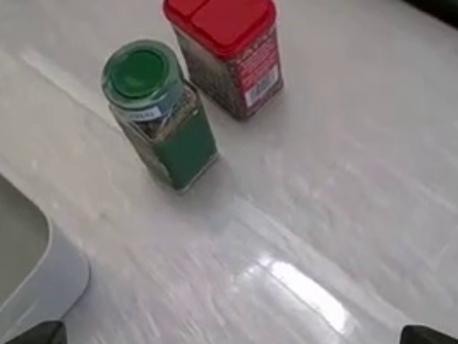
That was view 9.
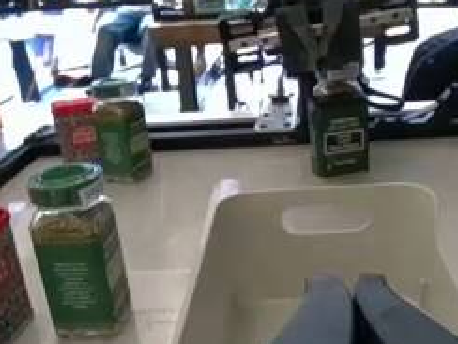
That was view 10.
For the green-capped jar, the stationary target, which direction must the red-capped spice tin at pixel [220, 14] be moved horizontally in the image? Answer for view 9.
left

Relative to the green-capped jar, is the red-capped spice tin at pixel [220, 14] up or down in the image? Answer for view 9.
up

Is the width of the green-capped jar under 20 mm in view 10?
no

